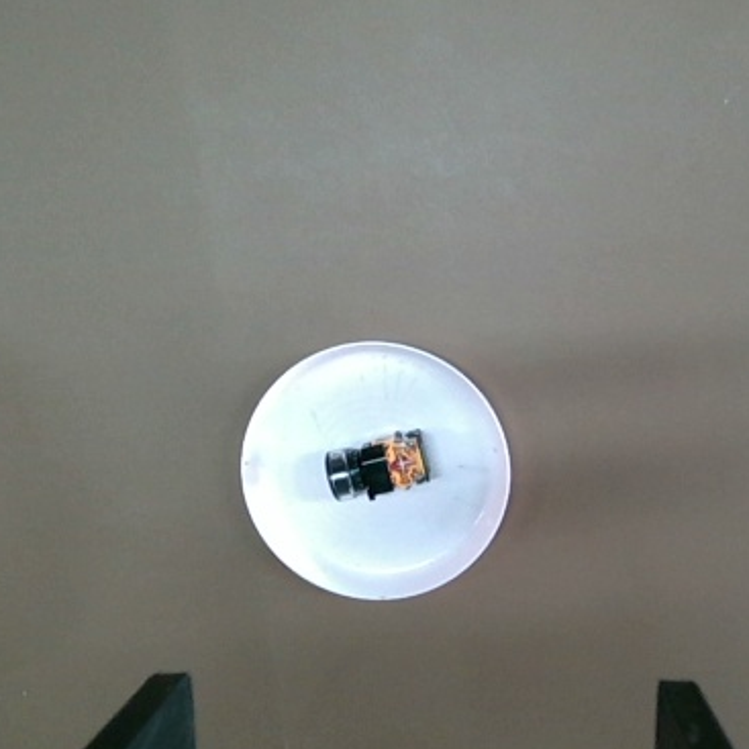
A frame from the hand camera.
Relative to the gripper, how far over to the left or right is the plate @ (394, 545)? -> Roughly 5.0 cm to the left.
How far does the camera sit from the plate @ (394, 545)? -> Roughly 57.1 cm from the viewpoint.
